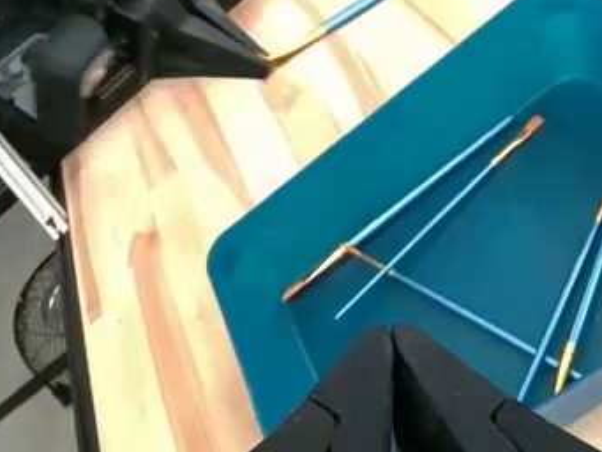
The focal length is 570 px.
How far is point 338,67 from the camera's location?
1.538 feet

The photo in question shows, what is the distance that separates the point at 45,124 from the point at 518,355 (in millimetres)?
270

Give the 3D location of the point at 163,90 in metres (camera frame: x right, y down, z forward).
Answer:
(-0.139, -0.137, 0.607)

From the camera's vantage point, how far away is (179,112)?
0.570 metres

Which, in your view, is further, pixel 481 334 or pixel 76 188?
pixel 76 188

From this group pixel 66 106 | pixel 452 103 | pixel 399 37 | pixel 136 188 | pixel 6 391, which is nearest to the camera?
pixel 66 106

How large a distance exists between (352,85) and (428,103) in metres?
0.133

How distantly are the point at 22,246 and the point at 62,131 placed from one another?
92.56 inches

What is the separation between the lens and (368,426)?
0.216ft

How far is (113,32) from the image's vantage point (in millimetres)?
325

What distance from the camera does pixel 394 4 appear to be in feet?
1.532

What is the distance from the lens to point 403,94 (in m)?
0.319

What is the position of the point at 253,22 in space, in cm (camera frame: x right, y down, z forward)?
(-4.5, -19.6, 57.1)

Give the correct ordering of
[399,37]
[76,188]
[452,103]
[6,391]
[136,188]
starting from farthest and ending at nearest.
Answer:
1. [6,391]
2. [76,188]
3. [136,188]
4. [399,37]
5. [452,103]

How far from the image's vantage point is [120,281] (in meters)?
0.495

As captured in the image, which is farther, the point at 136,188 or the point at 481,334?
the point at 136,188

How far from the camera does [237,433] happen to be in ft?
1.174

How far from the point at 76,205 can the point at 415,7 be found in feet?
1.232

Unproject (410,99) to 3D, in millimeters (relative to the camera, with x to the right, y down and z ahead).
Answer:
(62, -70, 322)

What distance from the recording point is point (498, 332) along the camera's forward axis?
293mm

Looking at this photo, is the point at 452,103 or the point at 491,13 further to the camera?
the point at 491,13

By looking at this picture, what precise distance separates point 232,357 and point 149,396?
0.247 ft

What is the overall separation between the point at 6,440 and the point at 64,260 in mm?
1656
